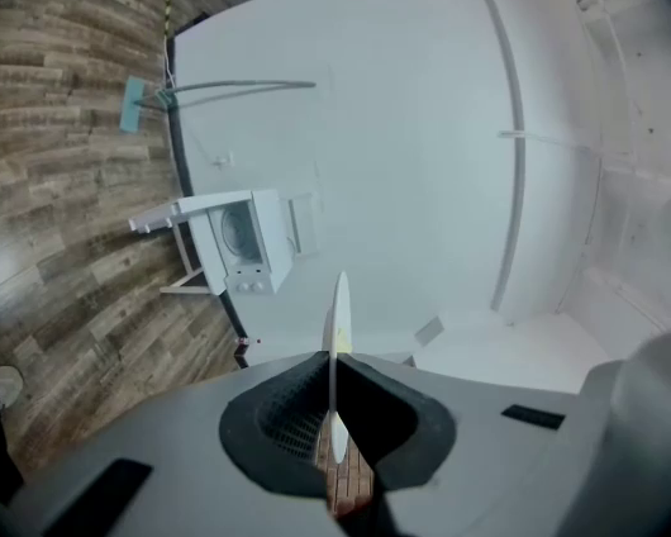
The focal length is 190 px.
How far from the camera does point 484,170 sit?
840mm

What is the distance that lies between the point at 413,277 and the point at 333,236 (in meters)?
0.564

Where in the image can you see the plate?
(336, 345)

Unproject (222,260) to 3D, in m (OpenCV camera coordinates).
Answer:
(-0.512, -0.035, 0.783)

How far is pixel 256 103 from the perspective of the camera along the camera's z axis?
29.31 inches

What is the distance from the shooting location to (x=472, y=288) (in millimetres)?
1180

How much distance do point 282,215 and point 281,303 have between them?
0.609 metres

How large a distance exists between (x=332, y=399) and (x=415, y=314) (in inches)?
52.82

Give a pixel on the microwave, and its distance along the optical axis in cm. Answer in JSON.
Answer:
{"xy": [243, 242], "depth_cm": 90.9}

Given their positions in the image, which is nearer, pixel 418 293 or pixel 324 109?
pixel 324 109

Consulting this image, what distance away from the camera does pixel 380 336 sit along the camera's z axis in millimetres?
1380

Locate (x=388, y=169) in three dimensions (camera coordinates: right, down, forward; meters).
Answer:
(0.270, -0.503, 0.884)

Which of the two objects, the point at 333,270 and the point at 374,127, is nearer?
the point at 374,127

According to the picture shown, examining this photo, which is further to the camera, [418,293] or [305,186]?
[418,293]

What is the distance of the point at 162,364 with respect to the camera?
2.402 ft

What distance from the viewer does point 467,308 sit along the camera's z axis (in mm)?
1259

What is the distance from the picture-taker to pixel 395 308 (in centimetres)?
126.5

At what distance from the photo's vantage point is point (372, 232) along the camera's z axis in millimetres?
1038

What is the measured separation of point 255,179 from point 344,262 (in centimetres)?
69.7
